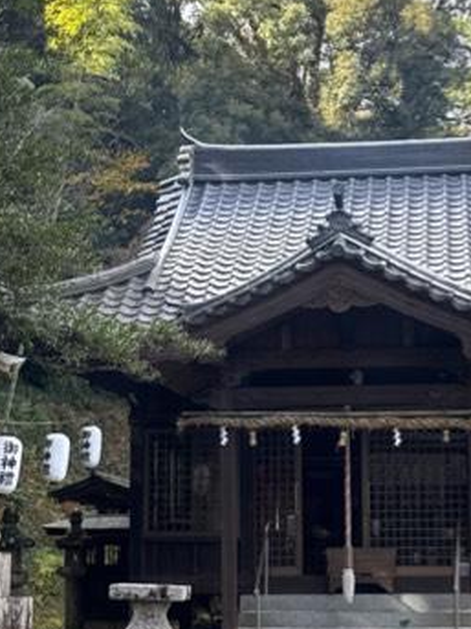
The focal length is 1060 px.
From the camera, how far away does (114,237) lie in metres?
32.3

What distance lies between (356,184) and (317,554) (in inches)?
277

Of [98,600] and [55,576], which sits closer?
[98,600]

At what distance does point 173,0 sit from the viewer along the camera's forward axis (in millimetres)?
36266

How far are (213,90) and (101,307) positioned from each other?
18301 mm

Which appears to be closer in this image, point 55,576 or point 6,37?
point 55,576

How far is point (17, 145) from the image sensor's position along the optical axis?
11791 millimetres

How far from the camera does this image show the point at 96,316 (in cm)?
1263

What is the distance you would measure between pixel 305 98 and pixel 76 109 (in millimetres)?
9281

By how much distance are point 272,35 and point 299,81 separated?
5.59 ft

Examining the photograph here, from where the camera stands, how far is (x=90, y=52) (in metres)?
30.6

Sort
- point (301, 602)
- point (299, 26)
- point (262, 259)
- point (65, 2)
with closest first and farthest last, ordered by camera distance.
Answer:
point (301, 602) → point (262, 259) → point (65, 2) → point (299, 26)

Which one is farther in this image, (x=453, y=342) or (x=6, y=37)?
(x=6, y=37)

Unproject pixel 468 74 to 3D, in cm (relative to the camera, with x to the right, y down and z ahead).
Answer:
(746, -765, 3393)

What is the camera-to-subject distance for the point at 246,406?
14.5 meters

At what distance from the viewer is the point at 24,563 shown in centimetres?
1636

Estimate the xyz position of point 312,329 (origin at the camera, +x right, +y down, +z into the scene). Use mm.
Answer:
(1084, 213, 14760)

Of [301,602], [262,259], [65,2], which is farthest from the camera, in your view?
[65,2]

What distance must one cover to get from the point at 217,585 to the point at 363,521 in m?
2.30

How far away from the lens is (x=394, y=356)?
14.4 m

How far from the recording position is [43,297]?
1209 centimetres

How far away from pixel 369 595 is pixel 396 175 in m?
9.00

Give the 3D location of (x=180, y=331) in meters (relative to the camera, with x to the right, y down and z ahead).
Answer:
(-0.68, 0.22, 13.29)
